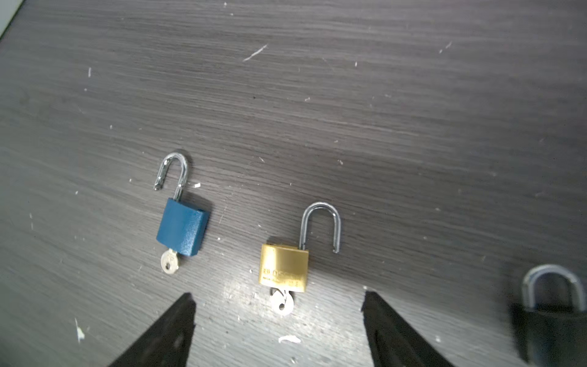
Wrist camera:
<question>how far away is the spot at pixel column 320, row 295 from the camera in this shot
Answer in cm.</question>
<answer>It's 14.8 cm away.</answer>
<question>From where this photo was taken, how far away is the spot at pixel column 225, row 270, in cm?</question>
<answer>Roughly 16.6 cm.</answer>
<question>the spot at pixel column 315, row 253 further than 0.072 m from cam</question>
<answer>yes</answer>
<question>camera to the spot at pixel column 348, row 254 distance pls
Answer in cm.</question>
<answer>It's 14.6 cm away.</answer>
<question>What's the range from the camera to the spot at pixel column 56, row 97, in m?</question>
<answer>Roughly 0.227 m from the viewpoint.</answer>
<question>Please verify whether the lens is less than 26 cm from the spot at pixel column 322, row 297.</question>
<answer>yes</answer>
